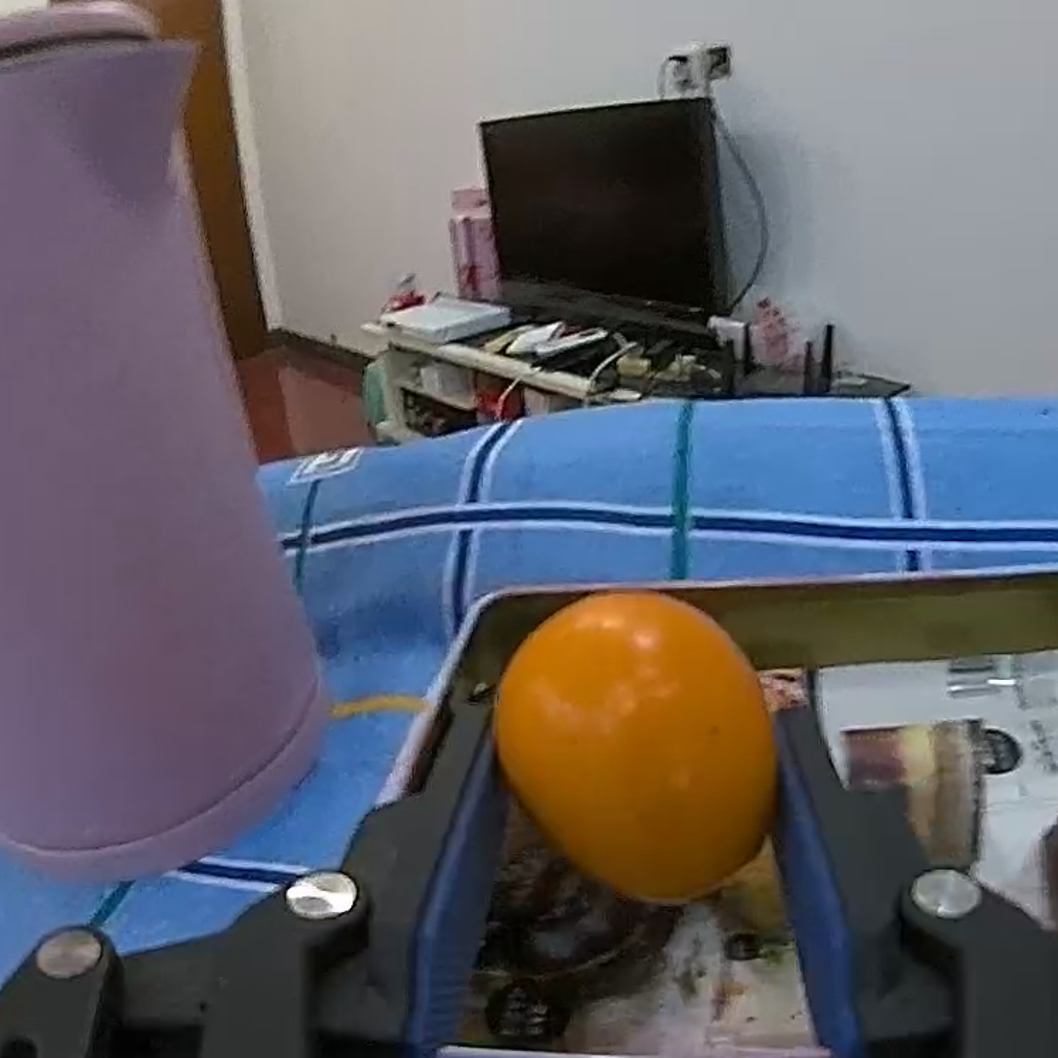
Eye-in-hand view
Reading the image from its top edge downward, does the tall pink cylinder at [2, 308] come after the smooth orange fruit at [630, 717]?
No
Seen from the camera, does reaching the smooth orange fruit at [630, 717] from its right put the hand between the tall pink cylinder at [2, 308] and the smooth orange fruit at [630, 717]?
No
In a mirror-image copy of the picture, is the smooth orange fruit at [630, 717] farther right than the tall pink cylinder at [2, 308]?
No
